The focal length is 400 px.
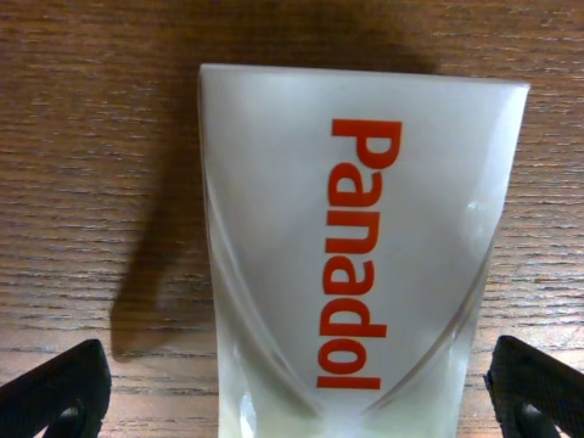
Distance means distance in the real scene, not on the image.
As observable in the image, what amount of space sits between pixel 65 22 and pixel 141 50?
0.02 m

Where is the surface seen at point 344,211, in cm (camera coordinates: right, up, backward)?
(0.9, 0.1, -6.4)

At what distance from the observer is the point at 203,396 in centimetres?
10.8

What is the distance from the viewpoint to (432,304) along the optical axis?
0.07 m

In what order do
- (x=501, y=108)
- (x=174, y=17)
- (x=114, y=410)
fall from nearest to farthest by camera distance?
1. (x=501, y=108)
2. (x=174, y=17)
3. (x=114, y=410)

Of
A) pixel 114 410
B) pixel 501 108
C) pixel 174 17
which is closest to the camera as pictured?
pixel 501 108

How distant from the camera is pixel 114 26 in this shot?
8.3cm

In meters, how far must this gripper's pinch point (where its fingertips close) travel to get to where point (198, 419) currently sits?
0.04

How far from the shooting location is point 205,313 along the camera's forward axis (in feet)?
0.33

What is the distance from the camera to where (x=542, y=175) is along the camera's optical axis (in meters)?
0.09

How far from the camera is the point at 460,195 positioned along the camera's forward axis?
64 mm

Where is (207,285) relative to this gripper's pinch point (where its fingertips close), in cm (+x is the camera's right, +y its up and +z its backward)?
(-2.3, 1.7, -0.4)

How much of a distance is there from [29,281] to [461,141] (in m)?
0.10

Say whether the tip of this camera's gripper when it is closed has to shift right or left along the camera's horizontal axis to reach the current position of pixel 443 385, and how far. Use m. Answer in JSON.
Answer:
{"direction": "right", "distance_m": 0.027}

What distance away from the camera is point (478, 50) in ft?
0.28

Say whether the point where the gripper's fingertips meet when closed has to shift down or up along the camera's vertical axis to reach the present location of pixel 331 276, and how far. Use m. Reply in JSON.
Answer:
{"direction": "up", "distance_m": 0.024}

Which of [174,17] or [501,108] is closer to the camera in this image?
[501,108]

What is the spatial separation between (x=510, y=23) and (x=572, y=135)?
0.097ft

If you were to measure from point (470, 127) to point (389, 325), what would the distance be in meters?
0.04

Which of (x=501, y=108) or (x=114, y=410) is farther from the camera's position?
(x=114, y=410)

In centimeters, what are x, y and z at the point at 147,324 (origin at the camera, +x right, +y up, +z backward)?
(-3.7, -2.7, -10.2)

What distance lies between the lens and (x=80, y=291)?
0.327 ft

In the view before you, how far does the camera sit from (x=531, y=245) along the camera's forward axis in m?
0.10

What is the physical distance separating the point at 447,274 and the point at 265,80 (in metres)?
0.04

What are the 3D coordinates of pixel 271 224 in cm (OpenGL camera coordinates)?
(-0.3, -0.1, -6.5)

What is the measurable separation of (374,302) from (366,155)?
0.083ft

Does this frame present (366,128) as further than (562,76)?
No
